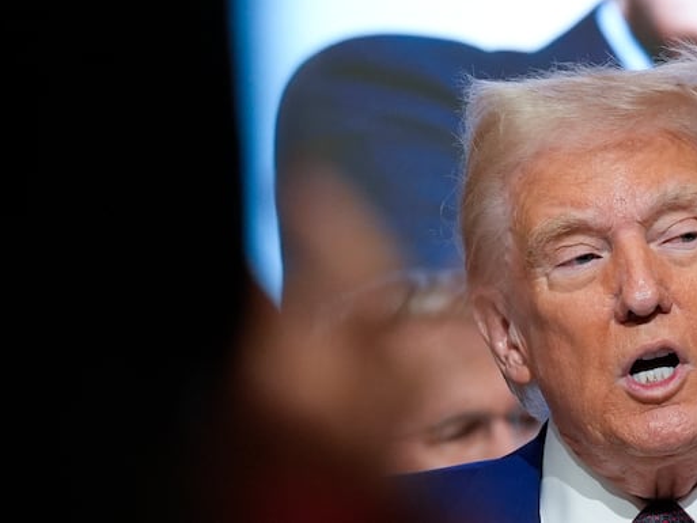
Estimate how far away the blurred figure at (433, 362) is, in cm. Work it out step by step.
Edges: (383, 279), (485, 461)
Actual span ~ 13.3 cm
Apparent span = sqrt((485 - 383)**2 + (461 - 279)**2) = 209 px
Focal length ~ 18400 px
Distance from the camera = focal length * actual span / apparent span = 18400 * 13.3 / 209 = 1170.9 cm
